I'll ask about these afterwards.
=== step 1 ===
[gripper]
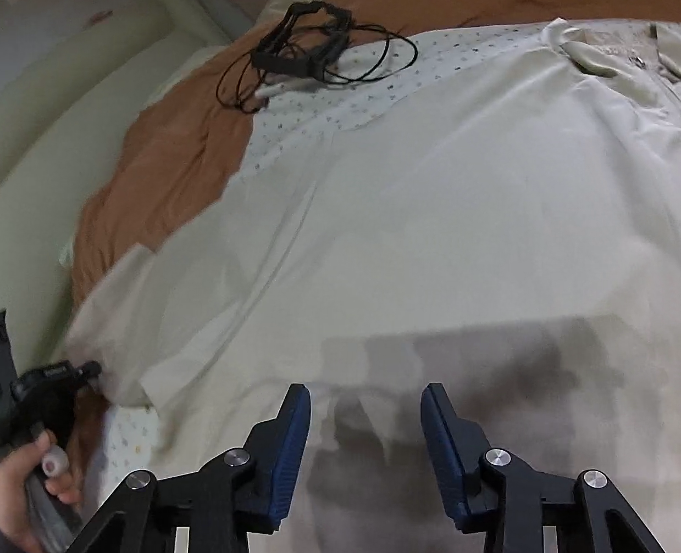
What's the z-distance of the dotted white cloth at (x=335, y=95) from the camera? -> 40.5 centimeters
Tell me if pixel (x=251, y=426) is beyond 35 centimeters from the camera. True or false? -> false
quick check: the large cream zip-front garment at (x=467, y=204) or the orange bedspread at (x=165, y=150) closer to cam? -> the large cream zip-front garment
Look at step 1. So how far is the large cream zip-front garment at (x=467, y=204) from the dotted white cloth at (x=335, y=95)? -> 31.4 centimeters
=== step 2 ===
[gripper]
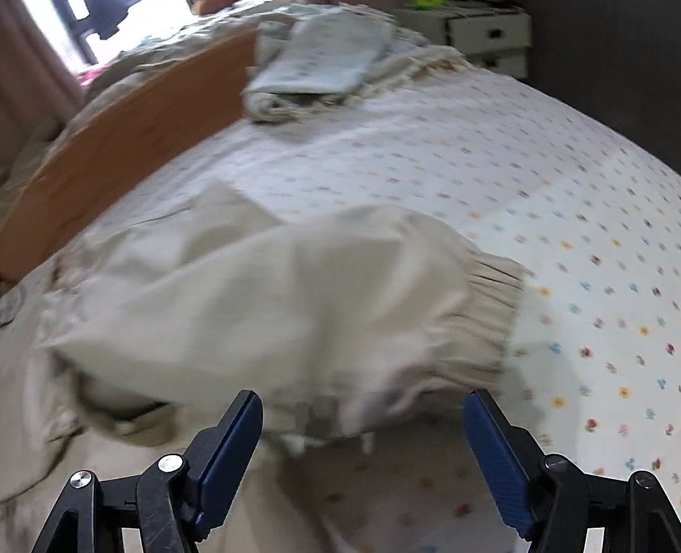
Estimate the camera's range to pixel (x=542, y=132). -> 30.2 centimeters
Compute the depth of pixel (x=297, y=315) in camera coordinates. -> 16.8 centimeters
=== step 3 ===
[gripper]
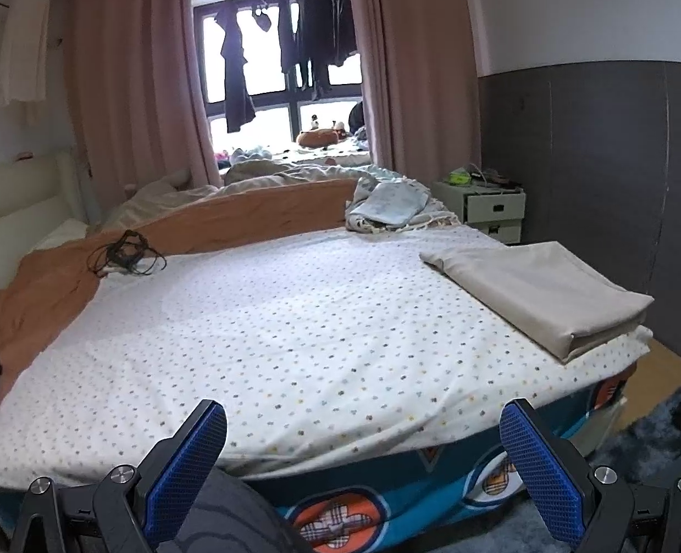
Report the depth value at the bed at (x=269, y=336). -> 55.6 centimeters
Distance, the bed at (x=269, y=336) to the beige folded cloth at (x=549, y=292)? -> 50.0 centimeters
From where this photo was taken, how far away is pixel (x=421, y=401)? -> 39.0 centimeters
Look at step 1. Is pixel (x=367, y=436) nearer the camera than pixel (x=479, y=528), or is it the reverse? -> pixel (x=479, y=528)
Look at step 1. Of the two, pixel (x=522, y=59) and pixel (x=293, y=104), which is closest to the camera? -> pixel (x=522, y=59)
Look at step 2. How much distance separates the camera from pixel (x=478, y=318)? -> 15.7 centimeters
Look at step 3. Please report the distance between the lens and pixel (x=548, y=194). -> 150.6 centimeters
